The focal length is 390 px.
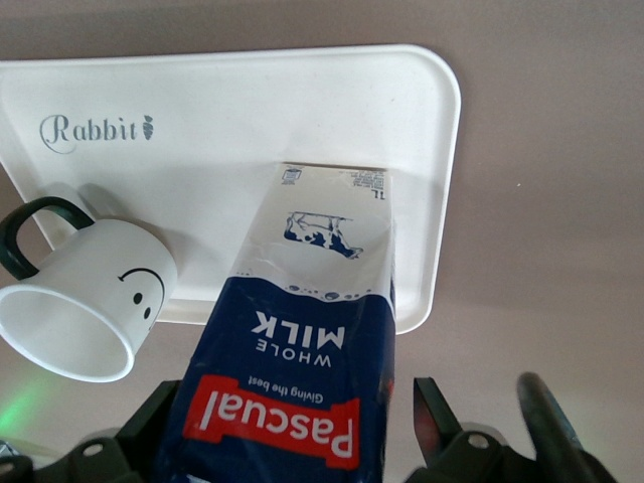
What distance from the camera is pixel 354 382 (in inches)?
5.19

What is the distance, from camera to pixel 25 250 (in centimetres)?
32.3

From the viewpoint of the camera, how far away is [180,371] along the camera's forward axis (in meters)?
0.42

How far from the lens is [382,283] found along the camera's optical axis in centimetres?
16.9

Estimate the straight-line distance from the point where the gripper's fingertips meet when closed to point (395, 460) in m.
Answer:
0.39

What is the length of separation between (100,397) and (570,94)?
56.0 cm

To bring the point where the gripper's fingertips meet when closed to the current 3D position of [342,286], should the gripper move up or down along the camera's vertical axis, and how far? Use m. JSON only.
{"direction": "up", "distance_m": 0.041}

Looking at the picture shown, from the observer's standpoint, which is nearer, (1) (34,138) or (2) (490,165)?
(2) (490,165)

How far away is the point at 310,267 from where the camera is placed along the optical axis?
0.17 metres

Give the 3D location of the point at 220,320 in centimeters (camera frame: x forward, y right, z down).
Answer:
(14.7, -3.9, 2.9)

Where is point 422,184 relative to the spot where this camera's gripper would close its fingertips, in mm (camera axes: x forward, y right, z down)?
(85, 73, -97)

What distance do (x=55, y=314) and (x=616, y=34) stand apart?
38.9 centimetres

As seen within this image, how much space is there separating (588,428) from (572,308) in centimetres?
17.6

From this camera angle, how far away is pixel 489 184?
248 millimetres

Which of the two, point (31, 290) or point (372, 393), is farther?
point (31, 290)

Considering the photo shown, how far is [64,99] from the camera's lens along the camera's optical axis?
0.25m

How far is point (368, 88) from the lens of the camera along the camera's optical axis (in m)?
0.22

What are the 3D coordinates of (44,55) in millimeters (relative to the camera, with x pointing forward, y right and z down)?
(237, -171, -115)

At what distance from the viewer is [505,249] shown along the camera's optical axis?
0.28 m

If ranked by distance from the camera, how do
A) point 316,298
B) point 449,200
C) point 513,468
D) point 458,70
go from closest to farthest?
1. point 513,468
2. point 316,298
3. point 458,70
4. point 449,200

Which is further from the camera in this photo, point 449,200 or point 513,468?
point 449,200

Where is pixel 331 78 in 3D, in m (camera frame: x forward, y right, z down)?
(0.220, 0.004, -0.093)

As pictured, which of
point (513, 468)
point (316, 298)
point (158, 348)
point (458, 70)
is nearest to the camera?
point (513, 468)

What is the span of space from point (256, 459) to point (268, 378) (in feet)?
0.08

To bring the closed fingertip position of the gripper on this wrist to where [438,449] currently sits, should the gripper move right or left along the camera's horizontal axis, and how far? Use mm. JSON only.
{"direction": "right", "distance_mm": 45}

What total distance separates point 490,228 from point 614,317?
0.438 ft

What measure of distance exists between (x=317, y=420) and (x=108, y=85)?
9.19 inches
